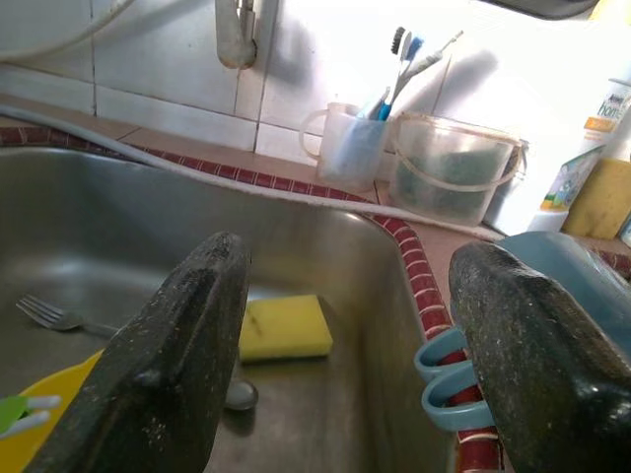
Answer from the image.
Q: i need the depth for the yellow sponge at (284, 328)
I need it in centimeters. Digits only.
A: 41.1
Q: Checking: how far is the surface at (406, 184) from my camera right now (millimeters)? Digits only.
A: 382
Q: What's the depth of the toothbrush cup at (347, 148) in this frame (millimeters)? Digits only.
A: 409
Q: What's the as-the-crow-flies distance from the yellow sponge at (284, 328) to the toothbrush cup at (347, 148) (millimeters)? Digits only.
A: 197
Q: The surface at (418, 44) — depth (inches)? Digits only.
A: 13.7
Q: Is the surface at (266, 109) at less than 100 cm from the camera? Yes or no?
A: Yes.
